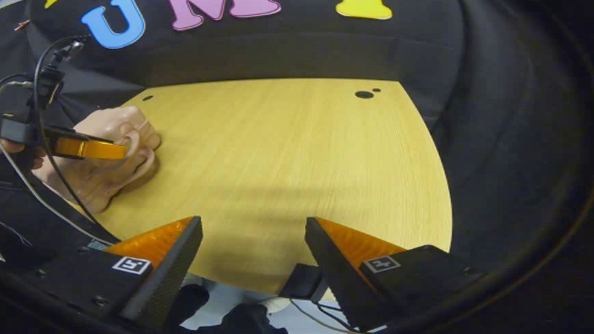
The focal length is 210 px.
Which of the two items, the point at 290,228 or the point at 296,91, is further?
the point at 296,91

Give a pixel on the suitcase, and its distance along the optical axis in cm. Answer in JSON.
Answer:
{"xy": [110, 171], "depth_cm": 28.5}

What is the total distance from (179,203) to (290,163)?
0.737 ft

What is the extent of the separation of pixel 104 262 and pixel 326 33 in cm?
71.7

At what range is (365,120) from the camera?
18.83 inches

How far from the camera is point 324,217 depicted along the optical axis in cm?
30.8

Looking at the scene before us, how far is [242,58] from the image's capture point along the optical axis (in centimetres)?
62.2

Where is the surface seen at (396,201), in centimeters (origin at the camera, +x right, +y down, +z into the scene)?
(17.8, 6.9, 31.9)

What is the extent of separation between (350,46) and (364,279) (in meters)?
0.691

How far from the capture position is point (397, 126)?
1.512 ft

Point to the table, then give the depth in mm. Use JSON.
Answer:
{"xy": [287, 164], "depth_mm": 388}

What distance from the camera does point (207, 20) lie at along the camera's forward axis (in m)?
0.461

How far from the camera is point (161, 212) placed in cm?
30.9

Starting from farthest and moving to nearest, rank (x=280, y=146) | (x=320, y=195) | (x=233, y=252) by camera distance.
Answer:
(x=280, y=146) → (x=320, y=195) → (x=233, y=252)

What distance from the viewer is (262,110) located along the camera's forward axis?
53.2 centimetres

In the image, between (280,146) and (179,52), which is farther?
(179,52)

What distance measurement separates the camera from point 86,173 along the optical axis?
9.12 inches

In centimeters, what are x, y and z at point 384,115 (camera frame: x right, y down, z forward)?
(24.4, -14.5, 49.3)

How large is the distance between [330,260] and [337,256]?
0.011 metres
